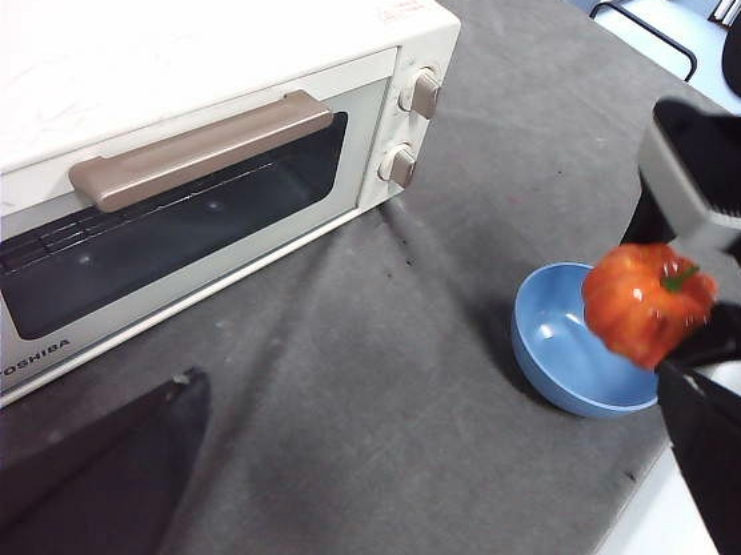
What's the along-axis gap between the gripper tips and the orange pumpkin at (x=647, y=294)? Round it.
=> Approximately 16 cm
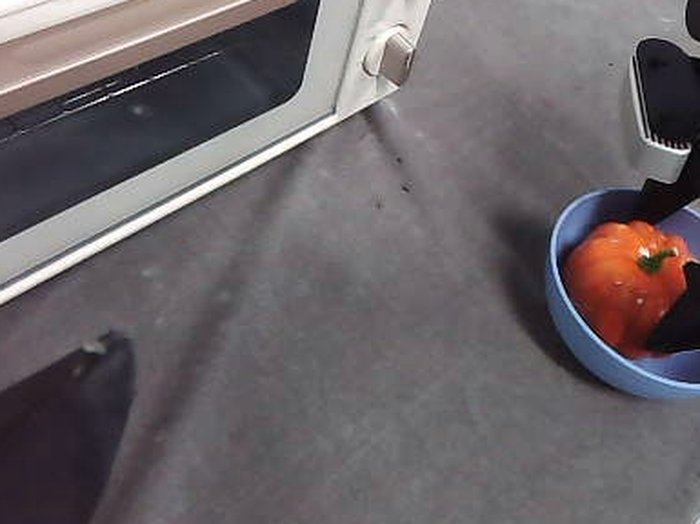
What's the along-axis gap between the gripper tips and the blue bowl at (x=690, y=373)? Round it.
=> Approximately 30 cm
